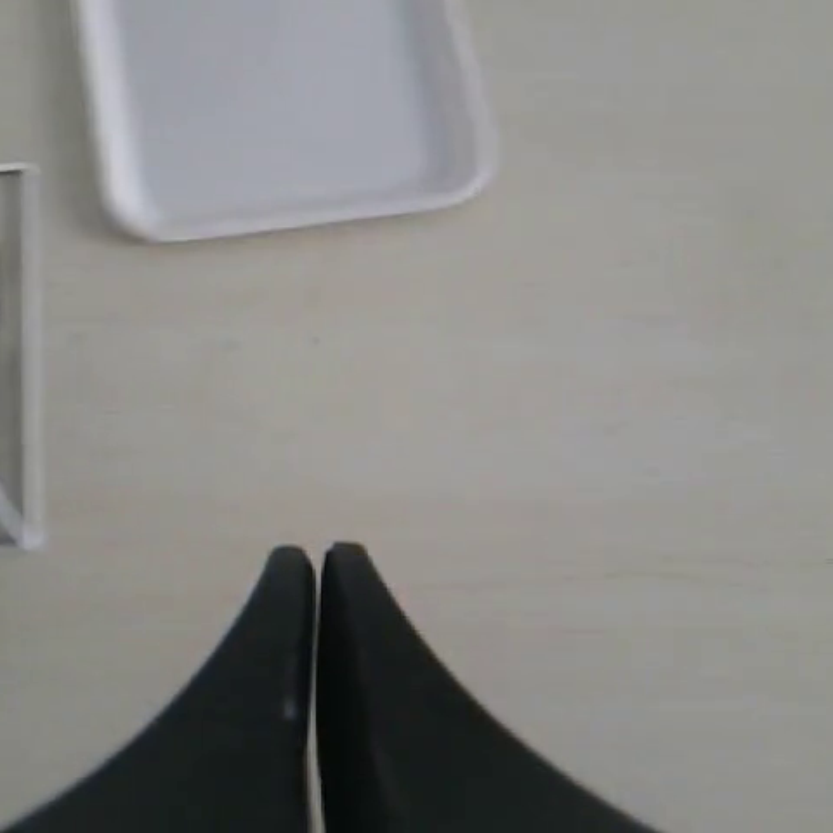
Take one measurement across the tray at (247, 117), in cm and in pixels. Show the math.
Real size ≈ 21.0 cm
Edges: (92, 120), (490, 120)
Size in pixels = 490 - 92 = 398 px
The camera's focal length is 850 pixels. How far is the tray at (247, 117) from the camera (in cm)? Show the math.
Distance from the camera = focal length * real size / size in pixels = 850 * 21.0 / 398 = 44.8 cm
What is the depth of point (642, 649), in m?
0.387
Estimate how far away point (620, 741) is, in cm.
37.7
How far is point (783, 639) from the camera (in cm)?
38.5
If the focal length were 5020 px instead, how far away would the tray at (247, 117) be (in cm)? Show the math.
Distance from the camera = focal length * real size / size in pixels = 5020 * 21.0 / 398 = 264.9 cm
